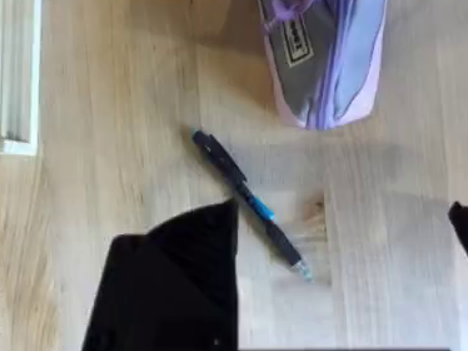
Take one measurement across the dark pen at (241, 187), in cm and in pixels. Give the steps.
True size: about 14.4 cm
Edges: (197, 131), (311, 276)
Apparent size = sqrt((311 - 197)^2 + (276 - 131)^2) = 184 px
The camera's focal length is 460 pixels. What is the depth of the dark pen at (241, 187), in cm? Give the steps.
Distance = focal length * true size / apparent size = 460 * 14.4 / 184 = 36.0 cm
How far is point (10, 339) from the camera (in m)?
0.392
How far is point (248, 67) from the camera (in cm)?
36.5
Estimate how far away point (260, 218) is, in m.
0.356
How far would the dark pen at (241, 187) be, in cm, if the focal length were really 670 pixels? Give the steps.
Distance = focal length * true size / apparent size = 670 * 14.4 / 184 = 52.4 cm
